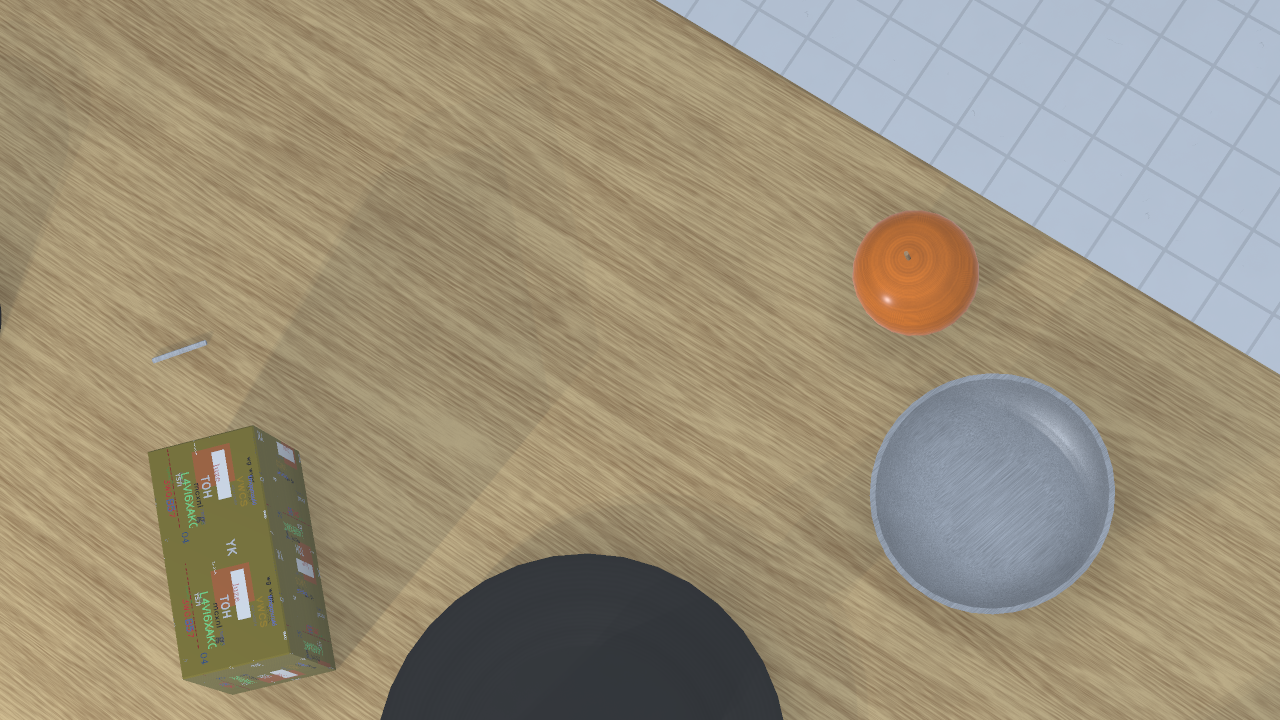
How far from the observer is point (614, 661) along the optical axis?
61.29 inches

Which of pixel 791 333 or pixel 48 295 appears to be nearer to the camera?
pixel 791 333

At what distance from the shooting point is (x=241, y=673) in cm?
154.8

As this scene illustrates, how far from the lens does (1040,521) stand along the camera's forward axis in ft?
4.995

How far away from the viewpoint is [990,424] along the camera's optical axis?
153.2 cm

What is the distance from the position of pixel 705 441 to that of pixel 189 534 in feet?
0.958

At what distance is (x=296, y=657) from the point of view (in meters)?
1.534

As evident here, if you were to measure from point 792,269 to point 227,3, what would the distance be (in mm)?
394

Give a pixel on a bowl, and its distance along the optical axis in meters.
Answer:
[992,493], 1.532 meters

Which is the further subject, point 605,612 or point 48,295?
point 48,295

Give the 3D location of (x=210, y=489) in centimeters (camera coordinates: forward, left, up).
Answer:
(155.2, 23.8, -7.2)

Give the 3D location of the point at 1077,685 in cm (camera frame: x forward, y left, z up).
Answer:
(150.3, -23.5, -17.5)

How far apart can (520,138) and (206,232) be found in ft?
0.653

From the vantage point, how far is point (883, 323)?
1.532 metres

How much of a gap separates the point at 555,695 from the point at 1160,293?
107.5 centimetres

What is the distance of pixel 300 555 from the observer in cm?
158.2

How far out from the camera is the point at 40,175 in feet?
5.599
